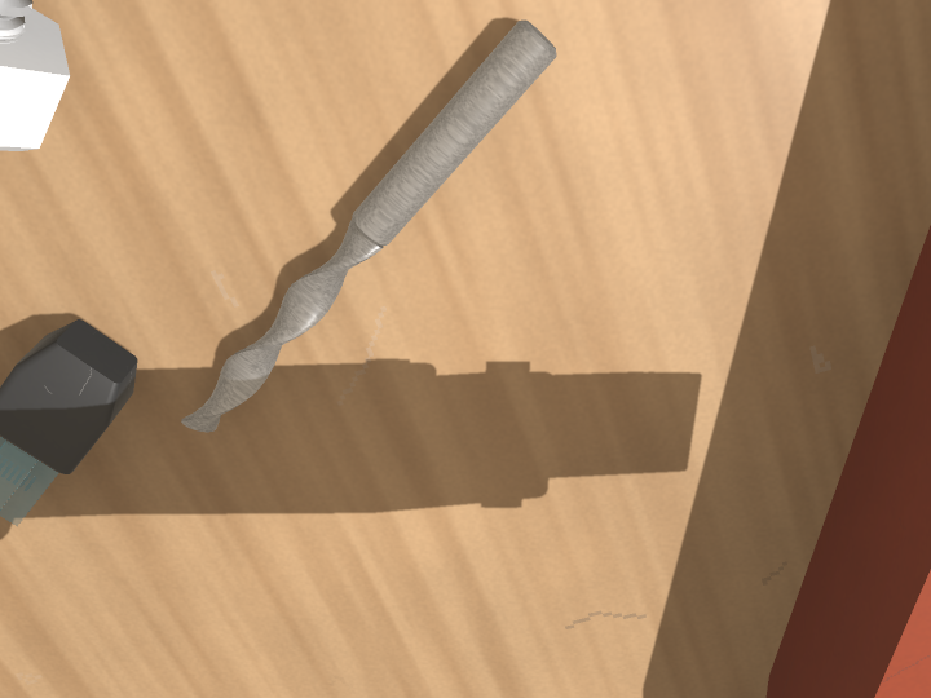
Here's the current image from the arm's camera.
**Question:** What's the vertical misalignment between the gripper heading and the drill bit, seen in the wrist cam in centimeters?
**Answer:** 3.1 up

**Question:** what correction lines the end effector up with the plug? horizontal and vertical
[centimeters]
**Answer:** 6.4 left, then 0.4 up

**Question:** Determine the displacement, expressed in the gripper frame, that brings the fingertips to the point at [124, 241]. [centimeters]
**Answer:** 5.5 left, then 2.4 up, then 5.8 forward

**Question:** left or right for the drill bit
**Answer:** left

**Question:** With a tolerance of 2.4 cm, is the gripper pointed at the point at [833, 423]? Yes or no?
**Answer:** No.

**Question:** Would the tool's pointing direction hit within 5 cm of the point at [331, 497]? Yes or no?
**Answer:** Yes.

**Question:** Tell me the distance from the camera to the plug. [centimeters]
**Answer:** 12.3

